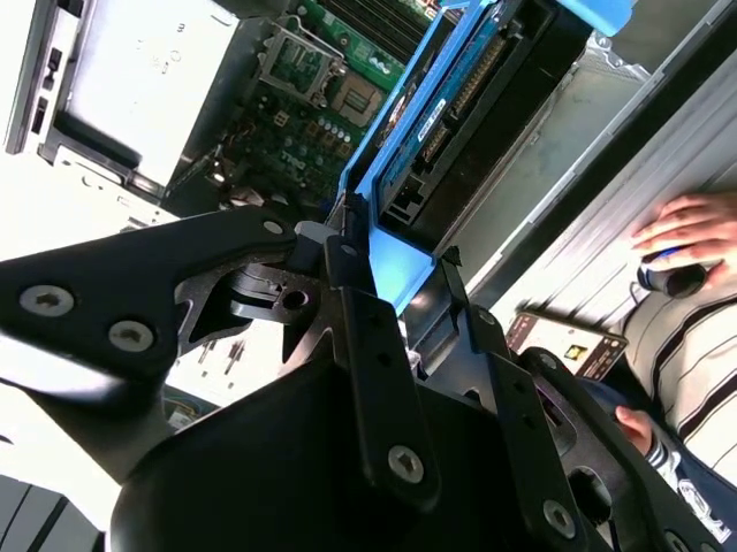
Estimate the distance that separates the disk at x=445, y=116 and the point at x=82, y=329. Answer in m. 0.111m.
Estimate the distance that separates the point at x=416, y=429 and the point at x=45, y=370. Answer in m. 0.053m.
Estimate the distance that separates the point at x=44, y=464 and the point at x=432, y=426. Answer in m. 0.061m.
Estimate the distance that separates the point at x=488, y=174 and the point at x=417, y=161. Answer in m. 0.023m.
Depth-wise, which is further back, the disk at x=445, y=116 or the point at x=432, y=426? The disk at x=445, y=116.
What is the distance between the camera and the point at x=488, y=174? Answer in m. 0.142m.
